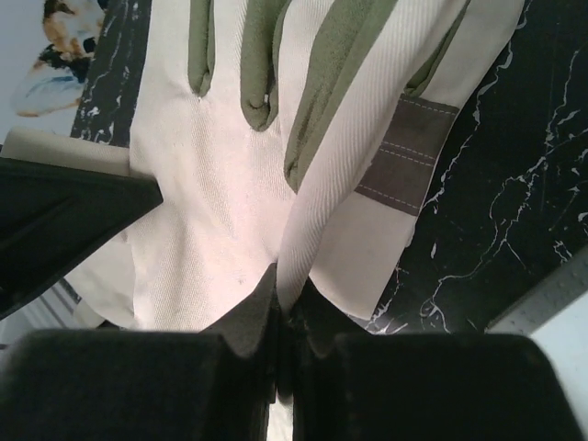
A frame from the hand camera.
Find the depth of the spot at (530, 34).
Seen from the camera, the spot at (530, 34) lies at a depth of 22.0 cm.
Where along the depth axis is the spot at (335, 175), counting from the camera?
Looking through the camera, the spot at (335, 175) is about 9.2 cm away.
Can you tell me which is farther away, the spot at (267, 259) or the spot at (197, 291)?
Comparing the spot at (197, 291) and the spot at (267, 259), the more distant object is the spot at (197, 291).
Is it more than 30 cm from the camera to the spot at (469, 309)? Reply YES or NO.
NO
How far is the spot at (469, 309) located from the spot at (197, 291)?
The 3D distance between the spot at (469, 309) and the spot at (197, 291) comes to 17.8 cm.
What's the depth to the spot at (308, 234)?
The spot at (308, 234) is at a depth of 9.9 cm.
